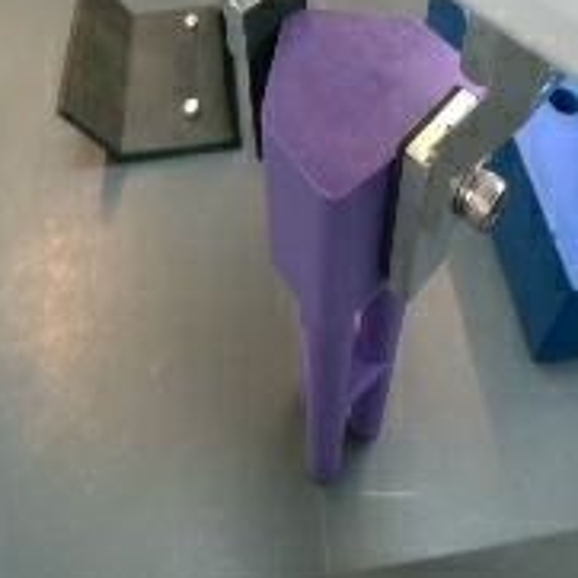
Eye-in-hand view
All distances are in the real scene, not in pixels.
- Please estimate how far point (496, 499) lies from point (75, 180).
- about 28.1 centimeters
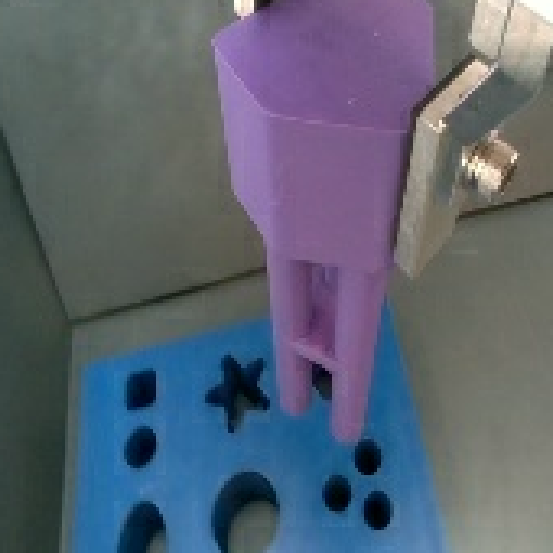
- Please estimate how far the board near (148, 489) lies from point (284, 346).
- about 17.8 centimeters
